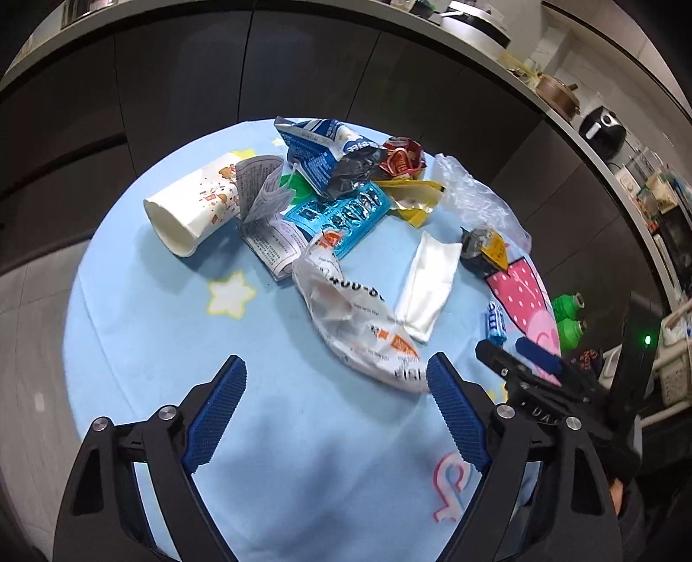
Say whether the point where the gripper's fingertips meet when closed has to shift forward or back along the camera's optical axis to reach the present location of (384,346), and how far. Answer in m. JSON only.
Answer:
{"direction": "forward", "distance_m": 0.032}

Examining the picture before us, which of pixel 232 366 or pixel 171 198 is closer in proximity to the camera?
pixel 232 366

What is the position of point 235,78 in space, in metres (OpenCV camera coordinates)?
(-0.265, -0.540, 0.472)

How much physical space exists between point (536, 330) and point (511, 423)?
0.278 metres

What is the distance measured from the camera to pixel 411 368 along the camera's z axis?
0.163m

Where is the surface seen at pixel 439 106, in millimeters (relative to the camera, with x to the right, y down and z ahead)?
(363, -668, 745)

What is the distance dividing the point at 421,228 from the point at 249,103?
2.041ft

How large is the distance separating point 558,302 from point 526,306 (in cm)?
90.5

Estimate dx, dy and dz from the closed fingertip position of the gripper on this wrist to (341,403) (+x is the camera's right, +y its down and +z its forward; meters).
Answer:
(0.001, 0.044, 0.042)

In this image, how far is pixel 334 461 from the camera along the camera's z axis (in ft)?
0.498

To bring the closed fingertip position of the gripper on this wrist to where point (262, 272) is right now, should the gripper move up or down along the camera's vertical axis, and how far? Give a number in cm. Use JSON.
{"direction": "up", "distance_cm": 4.9}

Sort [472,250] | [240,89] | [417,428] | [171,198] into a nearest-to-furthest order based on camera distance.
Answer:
[171,198] < [417,428] < [472,250] < [240,89]

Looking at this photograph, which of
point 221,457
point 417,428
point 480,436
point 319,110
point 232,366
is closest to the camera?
point 480,436

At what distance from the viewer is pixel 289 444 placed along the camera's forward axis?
150mm

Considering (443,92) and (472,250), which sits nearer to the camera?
(472,250)

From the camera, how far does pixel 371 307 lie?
0.554ft

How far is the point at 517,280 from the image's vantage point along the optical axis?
29.1 centimetres

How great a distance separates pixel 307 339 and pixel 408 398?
9.0cm

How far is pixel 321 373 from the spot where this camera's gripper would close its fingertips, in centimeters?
5.6

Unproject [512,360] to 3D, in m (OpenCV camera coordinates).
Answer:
(0.129, 0.052, 0.162)

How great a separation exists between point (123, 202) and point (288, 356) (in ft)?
0.746

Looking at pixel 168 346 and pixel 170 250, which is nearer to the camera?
pixel 168 346

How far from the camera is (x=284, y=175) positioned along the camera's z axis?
261 mm

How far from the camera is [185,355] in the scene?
15.6 centimetres

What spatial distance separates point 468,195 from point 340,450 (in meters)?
0.263

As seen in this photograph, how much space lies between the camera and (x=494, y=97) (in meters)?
0.715

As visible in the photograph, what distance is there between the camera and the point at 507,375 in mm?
155
